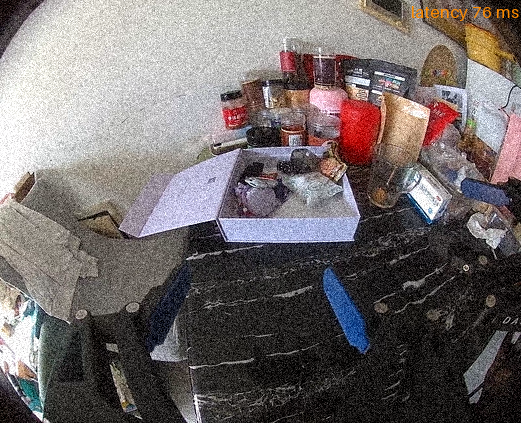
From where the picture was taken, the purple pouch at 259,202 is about 0.362 m away.
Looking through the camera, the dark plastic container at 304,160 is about 0.389 m away.
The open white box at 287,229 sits 0.316 m from the camera.
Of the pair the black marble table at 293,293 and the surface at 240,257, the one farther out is the surface at 240,257.
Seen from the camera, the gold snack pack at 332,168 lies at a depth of 0.372 m.
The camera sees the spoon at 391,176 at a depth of 0.298 m.
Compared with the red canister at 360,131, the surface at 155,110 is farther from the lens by 0.104 m.
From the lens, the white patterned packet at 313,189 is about 0.356 m away.
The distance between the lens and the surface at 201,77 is 0.474 m.
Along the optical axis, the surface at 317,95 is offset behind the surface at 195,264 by 0.118 m.
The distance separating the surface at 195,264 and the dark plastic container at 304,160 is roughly 0.290 m.
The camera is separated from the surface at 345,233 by 0.309 m.
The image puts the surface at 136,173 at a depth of 0.638 m.
